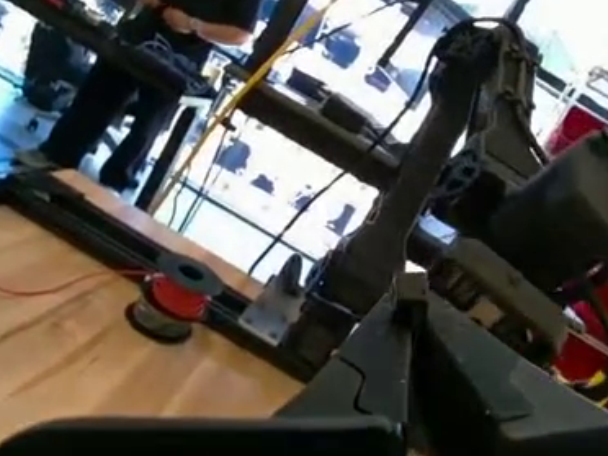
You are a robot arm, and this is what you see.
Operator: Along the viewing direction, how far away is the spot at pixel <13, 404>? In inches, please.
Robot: It's 14.6 inches away.
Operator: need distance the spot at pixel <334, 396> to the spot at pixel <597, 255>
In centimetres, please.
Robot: About 22.3 centimetres, straight-line.
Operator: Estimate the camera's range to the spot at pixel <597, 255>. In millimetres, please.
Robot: Maybe 240 millimetres.
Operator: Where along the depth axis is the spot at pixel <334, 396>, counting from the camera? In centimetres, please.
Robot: 6.3 centimetres from the camera.
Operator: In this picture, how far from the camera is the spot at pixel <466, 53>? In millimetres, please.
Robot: About 471 millimetres from the camera.
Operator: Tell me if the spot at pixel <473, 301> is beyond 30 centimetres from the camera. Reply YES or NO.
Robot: NO
